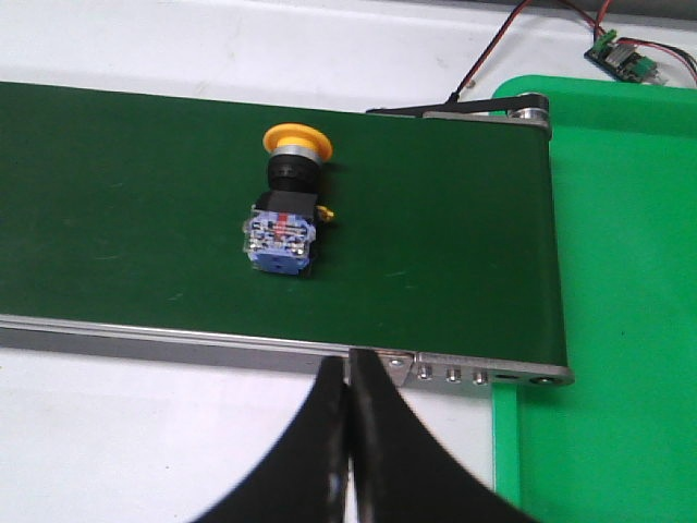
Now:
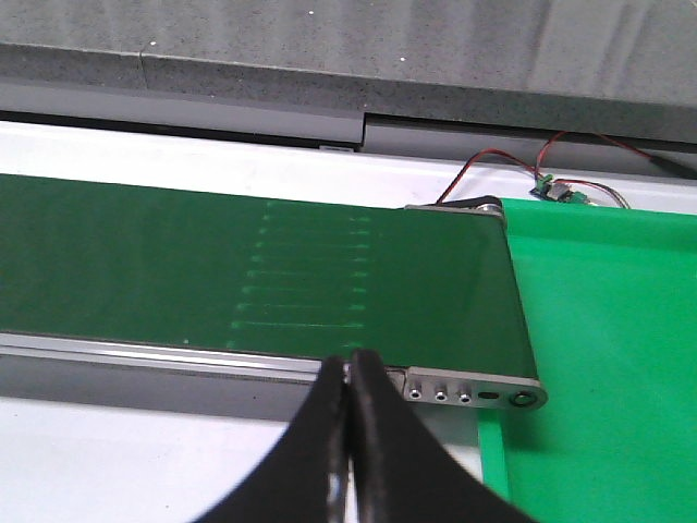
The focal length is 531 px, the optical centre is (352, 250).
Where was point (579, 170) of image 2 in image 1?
[650, 17]
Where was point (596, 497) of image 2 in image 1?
[610, 457]
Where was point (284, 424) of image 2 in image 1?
[286, 372]
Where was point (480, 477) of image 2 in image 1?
[490, 434]
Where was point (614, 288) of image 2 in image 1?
[670, 197]
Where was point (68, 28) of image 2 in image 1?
out of view
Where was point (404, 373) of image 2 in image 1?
[413, 357]
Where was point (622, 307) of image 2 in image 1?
[675, 225]
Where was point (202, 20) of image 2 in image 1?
out of view
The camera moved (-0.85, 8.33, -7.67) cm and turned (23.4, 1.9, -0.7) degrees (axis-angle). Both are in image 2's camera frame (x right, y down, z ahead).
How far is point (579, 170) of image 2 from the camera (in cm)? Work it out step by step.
In image 1: (650, 17)
Lens distortion: small
Without the rotation = (650, 17) rotated by (-23.4, -1.9, 0.7) degrees = (605, 252)
Shift in y = 252 - 170 = 82 px
Pixels from centre = 252 - 250 = 2 px
Depth = (focal length × move down - pixels from centre × move ahead) / shift = (531 × 8.33 - 2 × (-7.67)) / 82 = (4423.23 - (-15.34)) / 82 = 4438.57 / 82 = 54.1 cm
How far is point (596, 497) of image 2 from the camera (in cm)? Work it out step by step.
In image 1: (610, 457)
Lens distortion: small
Without the rotation = (610, 457) rotated by (-23.4, -1.9, 0.7) degrees = (659, 772)
Shift in y = 772 - 497 = 275 px
Pixels from centre = 772 - 250 = 522 px
Depth = (focal length × move down - pixels from centre × move ahead) / shift = (531 × 8.33 - 522 × (-7.67)) / 275 = (4423.23 - (-4003.74)) / 275 = 8426.97 / 275 = 30.6 cm
